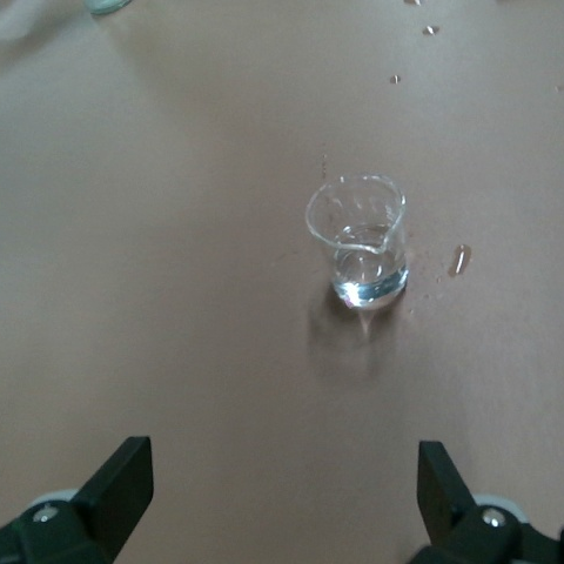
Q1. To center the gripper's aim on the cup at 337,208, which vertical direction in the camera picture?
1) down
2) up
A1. 2)

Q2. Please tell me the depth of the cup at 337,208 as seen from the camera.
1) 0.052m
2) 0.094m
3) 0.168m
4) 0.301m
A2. 4)

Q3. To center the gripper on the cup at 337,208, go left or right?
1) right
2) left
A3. 1)

